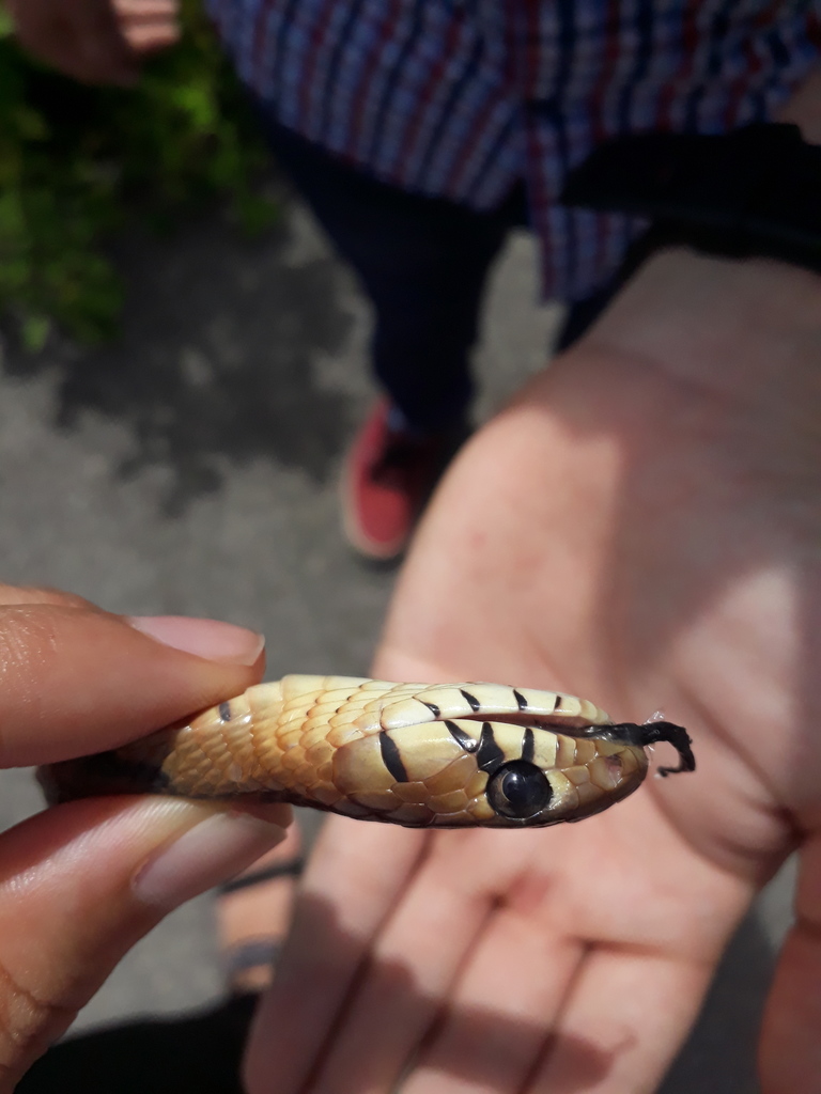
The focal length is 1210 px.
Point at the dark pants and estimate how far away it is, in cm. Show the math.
Location: (412, 272)
Opposite edges: (261, 108), (470, 397)
Span in pixels = √((470 - 261)² + (397 - 108)²) = 357 px
True span ≈ 35.4 cm
Distance = focal length × true span / span in pixels = 1210 × 35.4 / 357 = 120.0 cm
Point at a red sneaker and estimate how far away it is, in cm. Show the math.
Location: (389, 484)
Opposite edges: (365, 556), (406, 432)
Span in pixels = √((406 - 365)² + (556 - 432)²) = 131 px
True span ≈ 17.0 cm
Distance = focal length × true span / span in pixels = 1210 × 17.0 / 131 = 157.0 cm
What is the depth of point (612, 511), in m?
0.934
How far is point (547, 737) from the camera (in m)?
0.730
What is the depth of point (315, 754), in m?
0.754
